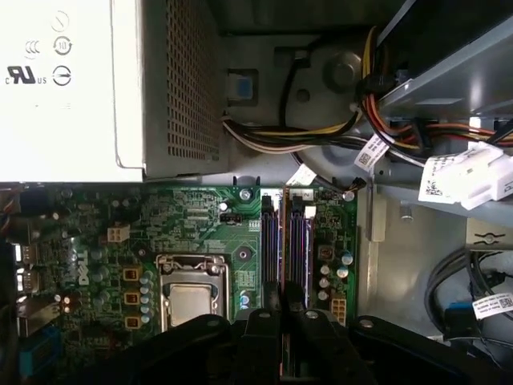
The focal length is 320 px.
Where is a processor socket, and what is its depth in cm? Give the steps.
Position in the image: (195, 281)
Edge pixels: (160, 292), (229, 287)
Size in the image = √((229 − 160)² + (292 − 287)²) = 69 px
Real size ≈ 5.1 cm
Distance from the camera = focal length × real size / size in the image = 320 × 5.1 / 69 = 23.7 cm
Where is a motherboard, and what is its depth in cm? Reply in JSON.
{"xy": [122, 264], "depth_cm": 23.4}
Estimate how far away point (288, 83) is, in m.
0.224
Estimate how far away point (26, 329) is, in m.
0.214
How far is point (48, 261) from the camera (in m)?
0.239
